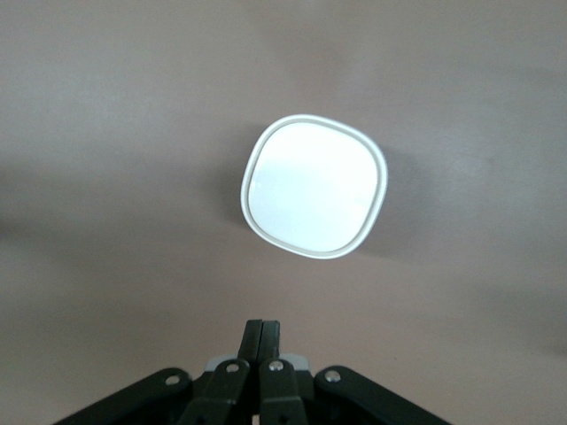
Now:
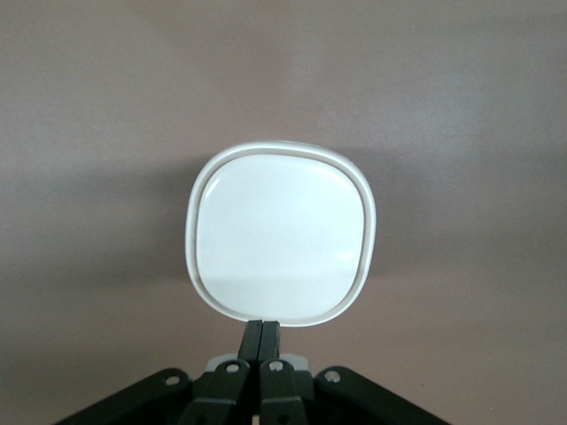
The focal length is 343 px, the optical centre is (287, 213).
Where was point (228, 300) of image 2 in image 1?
[263, 224]
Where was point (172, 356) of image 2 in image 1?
[198, 279]
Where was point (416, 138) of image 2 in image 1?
[437, 150]
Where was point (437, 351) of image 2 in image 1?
[414, 332]
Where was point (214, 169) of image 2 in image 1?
[279, 127]
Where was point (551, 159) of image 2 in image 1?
[547, 194]
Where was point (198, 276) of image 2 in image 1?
[246, 202]
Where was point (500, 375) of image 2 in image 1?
[463, 368]
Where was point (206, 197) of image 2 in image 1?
[268, 145]
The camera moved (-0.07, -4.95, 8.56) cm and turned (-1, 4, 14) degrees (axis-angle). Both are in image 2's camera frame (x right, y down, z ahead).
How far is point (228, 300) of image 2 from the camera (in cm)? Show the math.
Match in image 1: (263, 224)
Lens distortion: small
Corrected for the turn = (263, 224) rotated by (1, -4, -14) degrees = (242, 227)
Parallax in y = 227 - 300 = -73 px
Pixels from centre = 227 - 213 = 14 px
Depth = (focal length * move down - pixels from centre * move ahead) / parallax = (343 * (-4.95) - 14 * 8.56) / (-73) = (-1697.85 - 119.84) / (-73) = -1817.69 / (-73) = 24.9 cm
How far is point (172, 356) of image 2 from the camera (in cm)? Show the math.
Match in image 1: (198, 279)
Lens distortion: small
Corrected for the turn = (198, 279) rotated by (1, -4, -14) degrees = (191, 297)
Parallax in y = 297 - 356 = -59 px
Pixels from centre = 297 - 213 = 84 px
Depth = (focal length * move down - pixels from centre * move ahead) / parallax = (343 * (-4.95) - 84 * 8.56) / (-59) = (-1697.85 - 719.04) / (-59) = -2416.89 / (-59) = 41.0 cm
